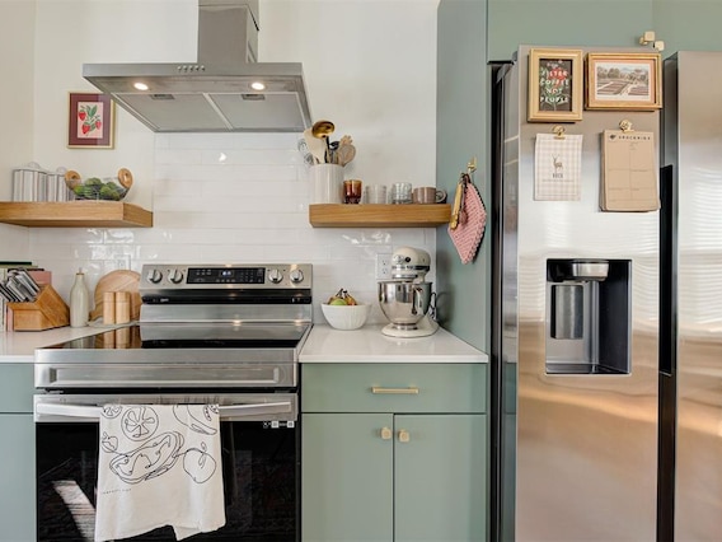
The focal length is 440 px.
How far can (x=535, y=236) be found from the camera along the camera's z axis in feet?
4.13

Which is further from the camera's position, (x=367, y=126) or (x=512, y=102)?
(x=367, y=126)

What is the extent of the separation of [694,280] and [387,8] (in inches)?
69.4

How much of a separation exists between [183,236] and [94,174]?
1.72 ft

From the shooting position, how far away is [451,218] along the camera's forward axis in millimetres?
1660

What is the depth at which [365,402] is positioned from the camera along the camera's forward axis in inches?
55.8

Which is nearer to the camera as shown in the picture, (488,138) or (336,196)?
(488,138)

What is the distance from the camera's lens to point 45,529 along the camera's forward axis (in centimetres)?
135

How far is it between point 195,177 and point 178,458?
134 cm

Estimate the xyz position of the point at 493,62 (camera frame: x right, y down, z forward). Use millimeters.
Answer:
(426, -669, 1434)

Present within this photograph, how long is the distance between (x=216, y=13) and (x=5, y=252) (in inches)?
55.3

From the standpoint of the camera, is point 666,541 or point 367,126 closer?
point 666,541

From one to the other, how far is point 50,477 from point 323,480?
2.78ft

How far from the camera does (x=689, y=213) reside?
1.28 m

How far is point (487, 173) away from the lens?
56.3 inches

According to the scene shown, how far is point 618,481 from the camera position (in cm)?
129

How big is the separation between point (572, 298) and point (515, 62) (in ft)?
2.34

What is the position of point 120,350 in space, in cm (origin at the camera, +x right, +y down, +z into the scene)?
(-74, 24, 132)

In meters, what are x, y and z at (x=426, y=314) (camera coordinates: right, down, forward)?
(0.27, 0.18, 1.84)

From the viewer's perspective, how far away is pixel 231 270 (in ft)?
6.64

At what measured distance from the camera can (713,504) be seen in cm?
131
